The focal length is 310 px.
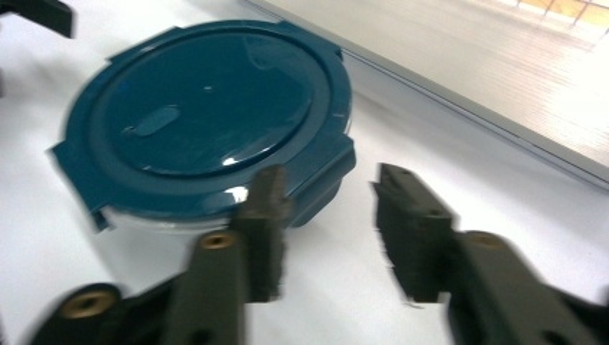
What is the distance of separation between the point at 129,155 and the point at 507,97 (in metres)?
0.253

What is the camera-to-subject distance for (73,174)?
0.463ft

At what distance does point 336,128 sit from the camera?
0.142 meters

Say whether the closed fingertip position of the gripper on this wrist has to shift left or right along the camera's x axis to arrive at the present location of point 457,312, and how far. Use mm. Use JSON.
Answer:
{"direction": "right", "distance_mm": 25}

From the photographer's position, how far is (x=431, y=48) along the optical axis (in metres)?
0.272

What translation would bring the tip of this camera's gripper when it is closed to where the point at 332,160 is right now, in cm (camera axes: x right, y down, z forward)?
(0.3, -1.1, 1.4)

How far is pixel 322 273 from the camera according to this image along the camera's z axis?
176 millimetres

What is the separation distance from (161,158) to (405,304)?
14.3 centimetres

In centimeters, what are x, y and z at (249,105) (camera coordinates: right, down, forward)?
(-2.9, -3.5, 16.3)

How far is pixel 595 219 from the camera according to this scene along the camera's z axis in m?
0.186

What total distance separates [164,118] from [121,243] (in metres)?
0.089

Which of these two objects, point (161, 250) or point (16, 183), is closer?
point (161, 250)

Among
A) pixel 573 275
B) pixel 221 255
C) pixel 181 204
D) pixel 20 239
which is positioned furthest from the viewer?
pixel 20 239

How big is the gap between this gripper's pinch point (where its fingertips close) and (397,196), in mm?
32

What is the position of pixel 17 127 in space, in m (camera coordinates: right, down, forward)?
(-0.237, -0.037, 0.257)

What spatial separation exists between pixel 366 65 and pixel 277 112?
0.532ft

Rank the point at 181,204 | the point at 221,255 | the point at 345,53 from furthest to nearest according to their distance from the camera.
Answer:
1. the point at 345,53
2. the point at 181,204
3. the point at 221,255

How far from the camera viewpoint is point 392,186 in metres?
0.091

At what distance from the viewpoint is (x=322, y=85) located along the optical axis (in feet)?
0.555

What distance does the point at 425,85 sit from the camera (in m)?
0.251

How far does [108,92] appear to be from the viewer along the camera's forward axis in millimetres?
173

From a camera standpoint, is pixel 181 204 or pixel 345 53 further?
pixel 345 53

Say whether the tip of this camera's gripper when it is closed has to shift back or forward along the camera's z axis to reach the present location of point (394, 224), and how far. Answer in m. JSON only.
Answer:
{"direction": "back", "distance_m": 0.026}

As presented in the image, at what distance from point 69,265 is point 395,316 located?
19.0 cm

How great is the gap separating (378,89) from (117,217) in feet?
0.705

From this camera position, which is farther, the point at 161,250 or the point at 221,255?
the point at 161,250

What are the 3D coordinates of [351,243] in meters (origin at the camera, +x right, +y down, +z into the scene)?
(0.028, 0.042, 0.186)
